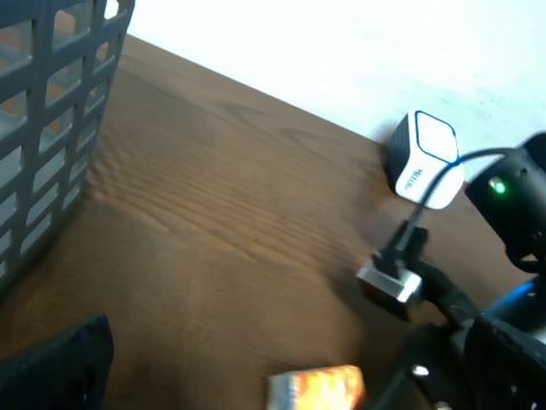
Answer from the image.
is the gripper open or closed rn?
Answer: It looks open, with the dark fingers apart at the two lower corners.
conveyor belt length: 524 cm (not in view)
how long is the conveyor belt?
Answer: The conveyor belt is 524 cm long.
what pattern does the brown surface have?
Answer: wood grain
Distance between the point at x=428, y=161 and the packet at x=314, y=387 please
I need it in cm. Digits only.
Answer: 35
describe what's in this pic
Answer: A brown wood-grain surface against a pale wall, with a grey slotted basket on the left, a small black-and-white device at the back, black hardware with a cable on the right and an orange-and-white item at the bottom edge.
